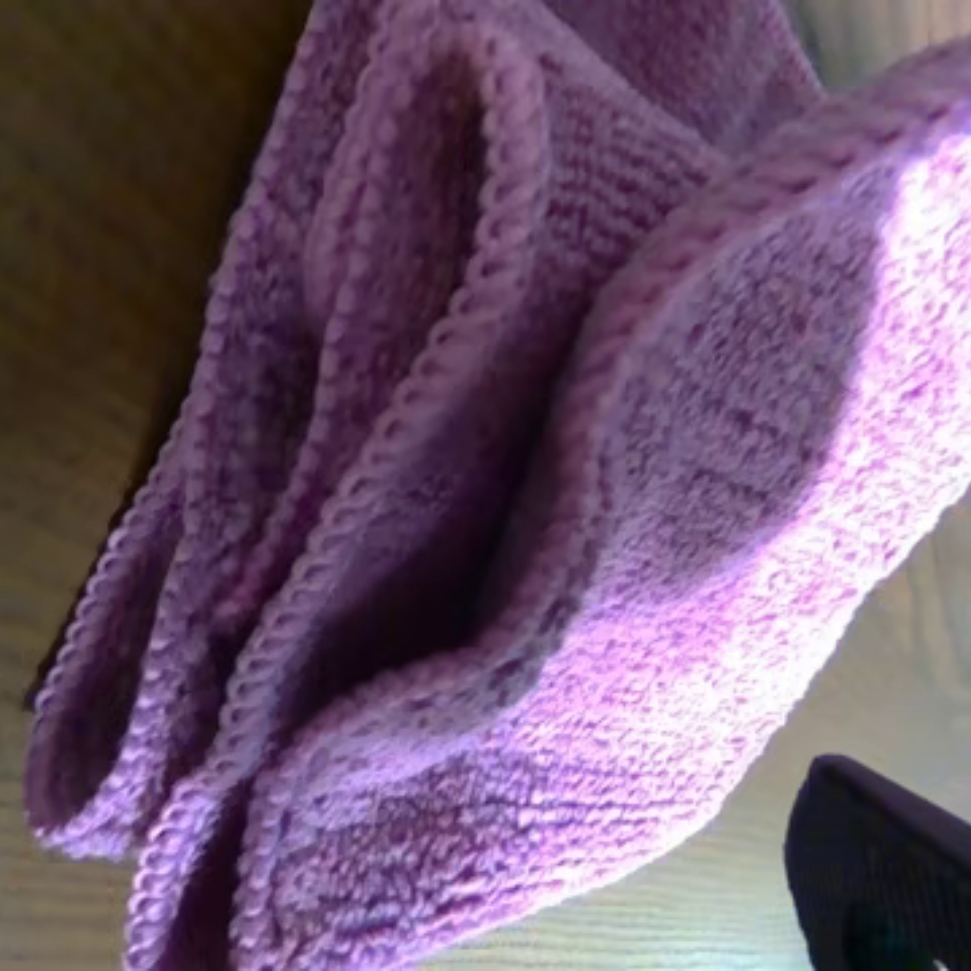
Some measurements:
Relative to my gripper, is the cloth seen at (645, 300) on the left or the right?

right

